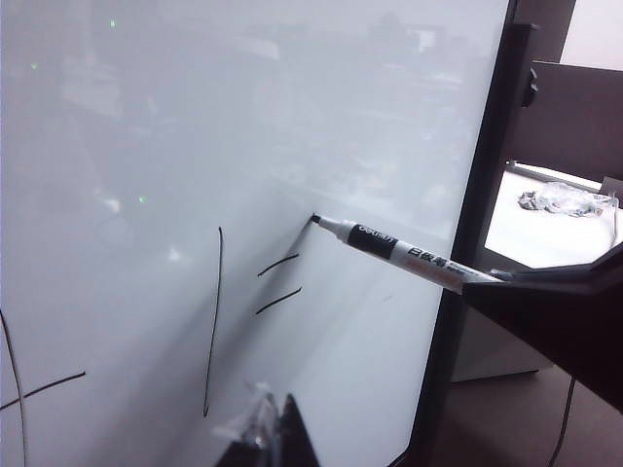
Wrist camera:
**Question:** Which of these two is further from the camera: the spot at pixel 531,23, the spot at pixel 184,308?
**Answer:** the spot at pixel 531,23

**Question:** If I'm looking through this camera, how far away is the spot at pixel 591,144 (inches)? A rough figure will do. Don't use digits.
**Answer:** fifty-three inches

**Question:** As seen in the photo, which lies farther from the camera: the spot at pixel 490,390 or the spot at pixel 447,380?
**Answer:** the spot at pixel 490,390

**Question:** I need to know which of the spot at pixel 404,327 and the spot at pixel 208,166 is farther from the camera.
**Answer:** the spot at pixel 404,327

